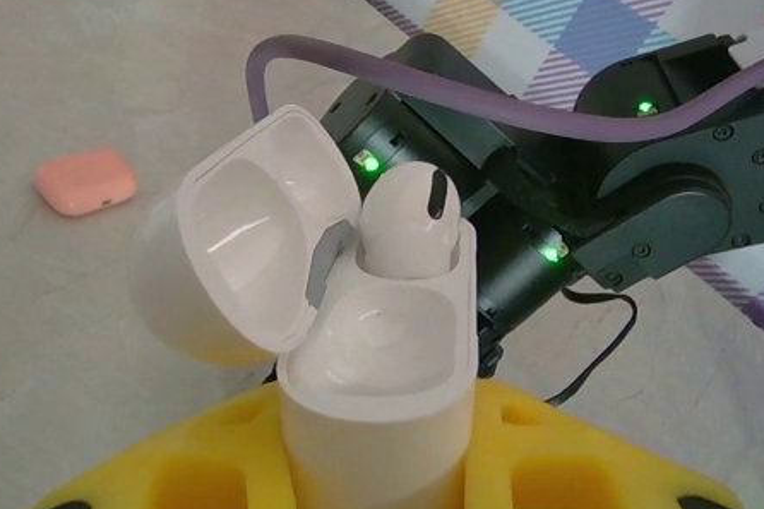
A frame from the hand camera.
1. what is distance of the white charging case at (x=377, y=376) to the camera
Roughly is fine. Don't use digits.
seven centimetres
2. Between the salmon-pink case at (x=86, y=180) and the lid at (x=240, y=256), what's the distance? Roughly is fine. Don't use digits.
forty centimetres
3. How long is the salmon-pink case at (x=86, y=180), as best you can tell? Roughly is fine. Don't use digits.
six centimetres
4. depth check: the seated white earbud at (x=406, y=221) vs the salmon-pink case at (x=86, y=180), which is farther
the salmon-pink case
